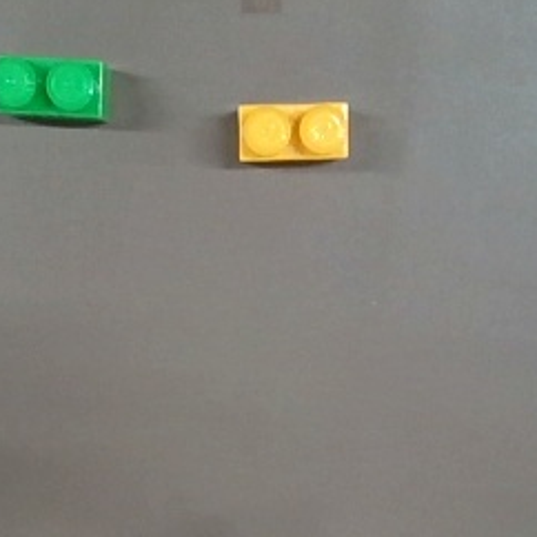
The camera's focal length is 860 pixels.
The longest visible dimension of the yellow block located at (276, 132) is 6 centimetres.
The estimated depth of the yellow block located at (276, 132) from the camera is 48 centimetres.
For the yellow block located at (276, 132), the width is 3 centimetres.
